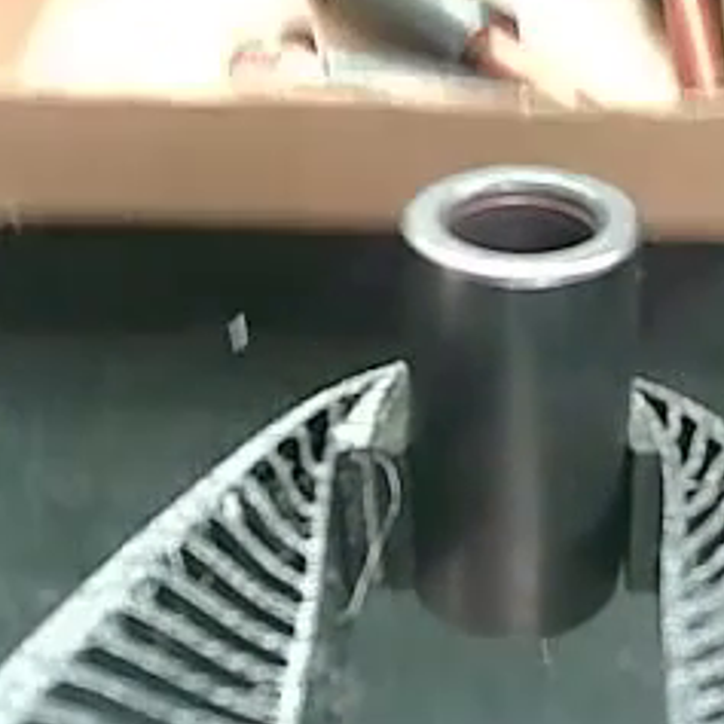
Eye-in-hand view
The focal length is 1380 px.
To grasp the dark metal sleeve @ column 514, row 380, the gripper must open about 1.8 cm.
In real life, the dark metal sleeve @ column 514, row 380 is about 4.1 cm long.
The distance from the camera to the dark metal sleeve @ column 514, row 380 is 11.0 cm.
